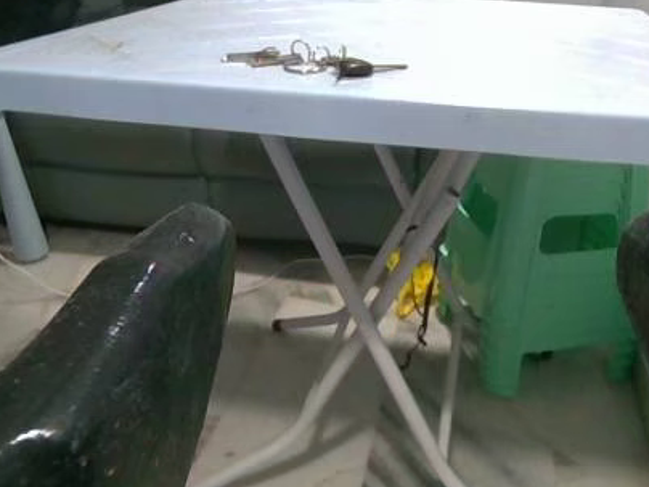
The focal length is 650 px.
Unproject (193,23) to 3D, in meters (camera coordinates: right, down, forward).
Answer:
(-0.166, -0.280, 0.829)

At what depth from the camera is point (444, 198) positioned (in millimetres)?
798

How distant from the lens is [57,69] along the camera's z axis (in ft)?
1.98

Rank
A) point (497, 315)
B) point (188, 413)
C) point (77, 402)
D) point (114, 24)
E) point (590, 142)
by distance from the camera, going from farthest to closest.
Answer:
point (497, 315)
point (114, 24)
point (590, 142)
point (188, 413)
point (77, 402)

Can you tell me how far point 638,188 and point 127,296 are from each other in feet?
3.95

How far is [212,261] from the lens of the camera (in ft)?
0.29

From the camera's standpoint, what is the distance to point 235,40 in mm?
739

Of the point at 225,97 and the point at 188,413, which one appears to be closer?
the point at 188,413

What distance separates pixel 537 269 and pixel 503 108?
69.2cm

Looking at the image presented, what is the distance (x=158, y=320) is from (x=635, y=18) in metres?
1.08

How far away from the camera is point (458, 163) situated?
79.3cm

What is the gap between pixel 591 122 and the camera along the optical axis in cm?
49.5

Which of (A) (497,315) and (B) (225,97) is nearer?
(B) (225,97)

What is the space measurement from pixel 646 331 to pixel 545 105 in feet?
1.48

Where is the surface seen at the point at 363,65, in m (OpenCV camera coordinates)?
(0.037, -0.167, 0.602)

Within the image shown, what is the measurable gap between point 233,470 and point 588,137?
2.555ft

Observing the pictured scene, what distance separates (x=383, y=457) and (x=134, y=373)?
112.6cm

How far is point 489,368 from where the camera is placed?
4.057 ft

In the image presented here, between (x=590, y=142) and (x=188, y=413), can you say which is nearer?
(x=188, y=413)

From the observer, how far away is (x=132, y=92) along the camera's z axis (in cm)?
58.8

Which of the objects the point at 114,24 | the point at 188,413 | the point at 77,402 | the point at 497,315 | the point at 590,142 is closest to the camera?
the point at 77,402

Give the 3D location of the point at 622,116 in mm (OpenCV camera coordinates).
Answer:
(232, -99, 489)

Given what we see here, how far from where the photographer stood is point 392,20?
0.89 m
